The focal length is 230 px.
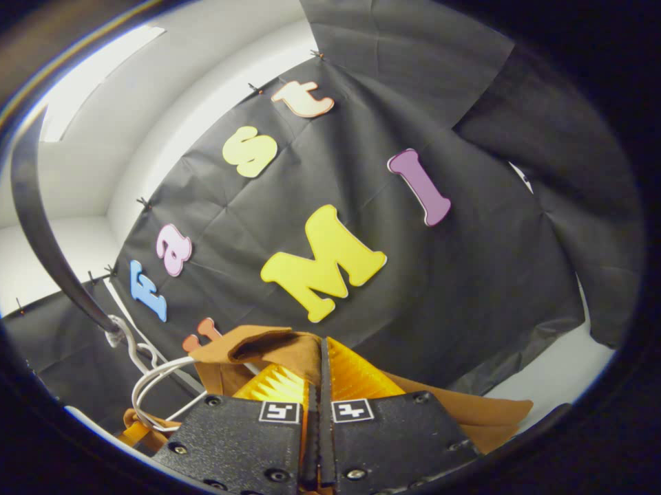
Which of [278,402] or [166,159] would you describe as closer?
[278,402]

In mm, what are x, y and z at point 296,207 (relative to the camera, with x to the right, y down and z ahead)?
(-112, -153, 718)

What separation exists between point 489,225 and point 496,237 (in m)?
0.058

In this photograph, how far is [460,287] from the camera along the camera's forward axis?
67.5 cm

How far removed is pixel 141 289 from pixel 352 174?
1.074 meters

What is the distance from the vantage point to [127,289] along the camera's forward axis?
2.396 ft

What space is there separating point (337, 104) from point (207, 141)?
2.029 ft

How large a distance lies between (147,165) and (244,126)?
1035 mm

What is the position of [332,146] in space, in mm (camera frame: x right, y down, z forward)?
(12, -421, 736)

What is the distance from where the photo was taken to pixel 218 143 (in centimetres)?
79.2

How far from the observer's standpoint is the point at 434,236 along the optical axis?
2.217ft

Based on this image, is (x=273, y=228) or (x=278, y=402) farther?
(x=273, y=228)

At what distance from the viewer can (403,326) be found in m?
0.679

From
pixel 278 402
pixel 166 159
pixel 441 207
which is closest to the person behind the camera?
pixel 278 402

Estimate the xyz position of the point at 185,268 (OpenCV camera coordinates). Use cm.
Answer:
(-56.6, 9.1, 72.9)

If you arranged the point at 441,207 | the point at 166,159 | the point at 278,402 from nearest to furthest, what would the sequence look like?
1. the point at 278,402
2. the point at 441,207
3. the point at 166,159

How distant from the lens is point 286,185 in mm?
735

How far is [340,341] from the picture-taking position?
0.676m

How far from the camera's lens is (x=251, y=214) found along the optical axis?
0.730 metres

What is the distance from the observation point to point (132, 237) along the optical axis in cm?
76.6

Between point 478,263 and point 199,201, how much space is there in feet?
3.622

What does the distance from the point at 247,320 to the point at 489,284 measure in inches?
35.25
